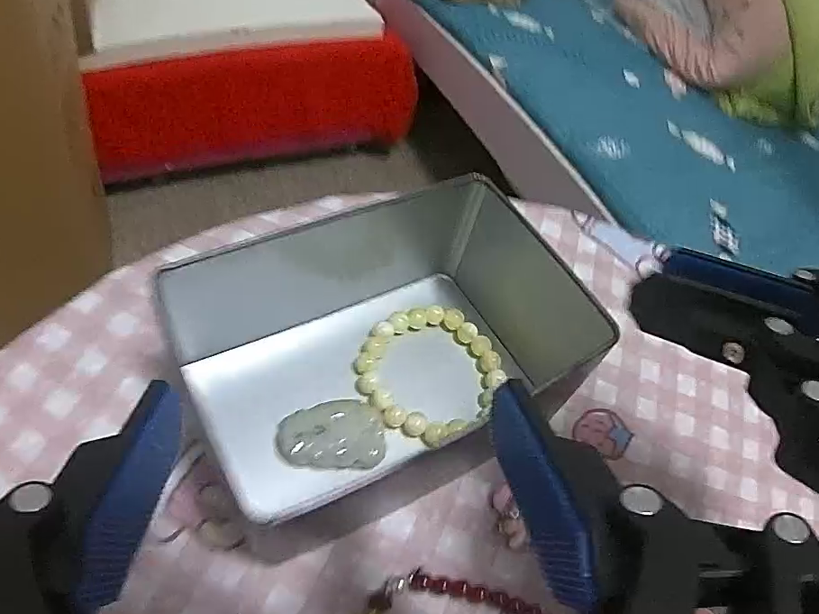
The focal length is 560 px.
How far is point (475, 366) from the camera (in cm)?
24.3
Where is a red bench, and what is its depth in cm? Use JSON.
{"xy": [240, 95], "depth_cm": 117.7}
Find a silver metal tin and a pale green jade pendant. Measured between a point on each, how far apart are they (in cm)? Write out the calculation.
Silver metal tin: at (555, 293), depth: about 21.0 cm
Pale green jade pendant: at (330, 437), depth: about 21.2 cm
Difference across the image: about 10.6 cm
Depth difference = 21.2 - 21.0 = 0.2 cm
Distance = sqrt(difference across the image^2 + depth difference^2) = sqrt(10.6^2 + 0.2^2) = 10.6 cm
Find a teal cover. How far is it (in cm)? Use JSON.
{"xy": [654, 122], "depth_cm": 100.1}
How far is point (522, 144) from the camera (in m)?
1.012
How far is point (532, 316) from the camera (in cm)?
22.7
